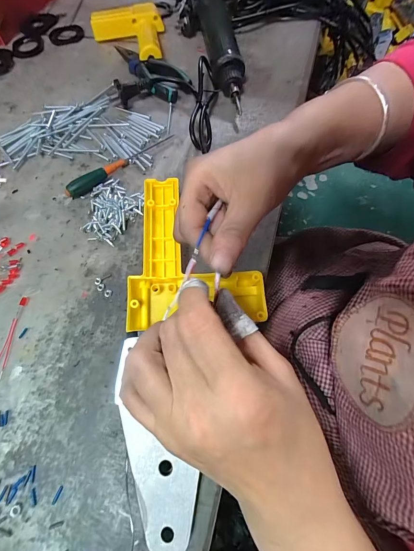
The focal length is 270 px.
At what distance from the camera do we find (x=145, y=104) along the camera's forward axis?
0.36 metres

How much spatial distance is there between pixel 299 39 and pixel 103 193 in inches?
16.42

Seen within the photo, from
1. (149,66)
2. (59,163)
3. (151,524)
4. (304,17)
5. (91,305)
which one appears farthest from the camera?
(304,17)

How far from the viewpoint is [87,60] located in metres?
0.40

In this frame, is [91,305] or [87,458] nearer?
[87,458]

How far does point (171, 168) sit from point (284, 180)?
178mm

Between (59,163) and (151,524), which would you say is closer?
(151,524)

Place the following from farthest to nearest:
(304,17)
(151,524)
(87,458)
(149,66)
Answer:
1. (304,17)
2. (149,66)
3. (87,458)
4. (151,524)

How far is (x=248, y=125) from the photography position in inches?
13.64

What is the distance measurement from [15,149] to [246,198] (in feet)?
1.07

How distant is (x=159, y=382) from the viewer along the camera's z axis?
5.42 inches

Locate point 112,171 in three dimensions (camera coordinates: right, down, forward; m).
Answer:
(-0.113, -0.124, 0.304)

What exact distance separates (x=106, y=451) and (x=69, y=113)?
389 millimetres

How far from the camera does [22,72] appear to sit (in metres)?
0.38

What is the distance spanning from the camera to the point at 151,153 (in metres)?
0.32

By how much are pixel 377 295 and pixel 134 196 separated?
0.841ft

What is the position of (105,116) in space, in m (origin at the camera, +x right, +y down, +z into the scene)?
(-0.139, -0.217, 0.344)

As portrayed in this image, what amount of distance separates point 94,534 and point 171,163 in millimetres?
339

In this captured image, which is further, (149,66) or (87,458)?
(149,66)

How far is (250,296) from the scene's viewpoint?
0.25m

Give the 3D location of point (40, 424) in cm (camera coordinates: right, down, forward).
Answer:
(-13.5, 11.8, 21.6)

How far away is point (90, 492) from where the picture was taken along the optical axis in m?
0.20

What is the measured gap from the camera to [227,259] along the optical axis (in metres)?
0.18
